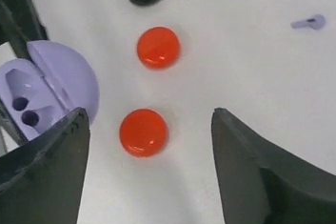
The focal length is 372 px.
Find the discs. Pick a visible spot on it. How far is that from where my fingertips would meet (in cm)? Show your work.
Where the fingertips would meet: at (151, 115), depth ≈ 14.9 cm
Discs: at (158, 47), depth ≈ 40.6 cm
Ahead = object depth - fingertip depth = 40.6 - 14.9 = 25.7 cm
Right of the fingertips ≈ 0.6 cm
Down from the fingertips ≈ -4.4 cm
Total distance = √(ahead² + right² + down²) = √(25.7² + 0.6² + (-4.4)²) = 26.1 cm
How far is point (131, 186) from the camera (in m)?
0.367
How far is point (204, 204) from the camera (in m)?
0.346
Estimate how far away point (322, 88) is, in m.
0.368
